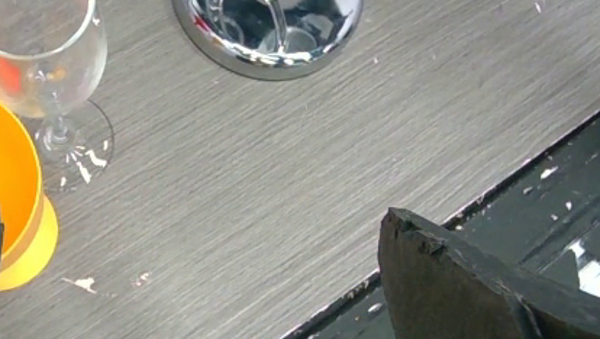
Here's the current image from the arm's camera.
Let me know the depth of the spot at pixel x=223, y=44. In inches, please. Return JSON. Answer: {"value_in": 17}
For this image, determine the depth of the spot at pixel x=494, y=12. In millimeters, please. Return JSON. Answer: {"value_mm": 534}
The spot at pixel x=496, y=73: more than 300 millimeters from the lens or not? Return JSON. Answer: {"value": true}
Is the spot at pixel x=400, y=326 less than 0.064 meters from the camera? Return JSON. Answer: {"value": false}
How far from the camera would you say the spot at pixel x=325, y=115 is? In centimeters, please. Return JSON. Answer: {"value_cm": 47}
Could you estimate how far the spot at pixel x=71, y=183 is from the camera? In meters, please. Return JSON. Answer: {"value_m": 0.40}
